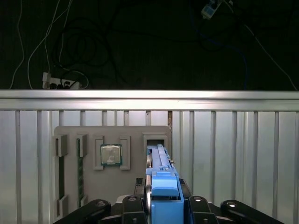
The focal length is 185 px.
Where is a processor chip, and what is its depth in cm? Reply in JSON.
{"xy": [110, 154], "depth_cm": 31.7}
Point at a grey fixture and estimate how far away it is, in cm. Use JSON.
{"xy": [93, 138], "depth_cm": 32.3}
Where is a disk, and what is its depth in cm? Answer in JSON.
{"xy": [163, 186], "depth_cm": 12.2}
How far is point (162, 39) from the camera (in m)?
1.160
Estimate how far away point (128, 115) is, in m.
0.340
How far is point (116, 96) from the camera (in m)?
0.337
